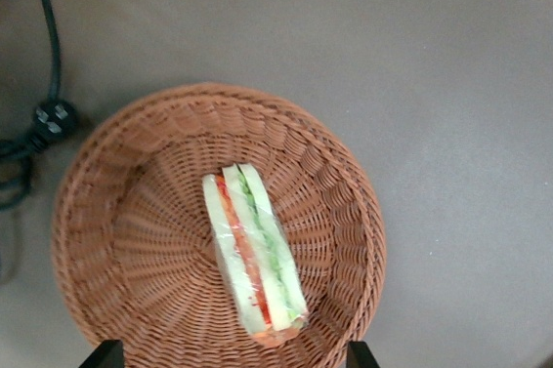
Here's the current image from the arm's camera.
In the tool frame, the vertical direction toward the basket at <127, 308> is down.
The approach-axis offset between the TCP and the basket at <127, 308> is 21.1 cm.
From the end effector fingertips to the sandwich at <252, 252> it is 12.6 cm.
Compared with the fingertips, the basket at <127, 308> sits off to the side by 12.7 cm to the left.
